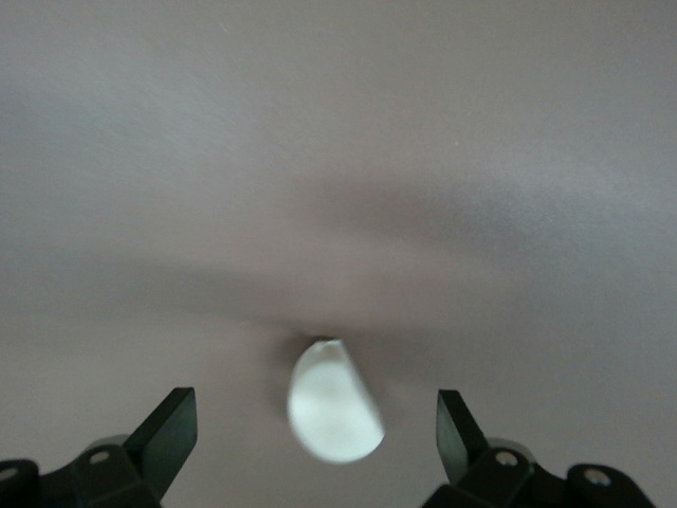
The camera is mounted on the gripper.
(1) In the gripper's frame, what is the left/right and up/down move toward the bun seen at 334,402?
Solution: right by 0.6 cm; down by 2.2 cm
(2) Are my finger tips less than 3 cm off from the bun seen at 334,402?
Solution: nope
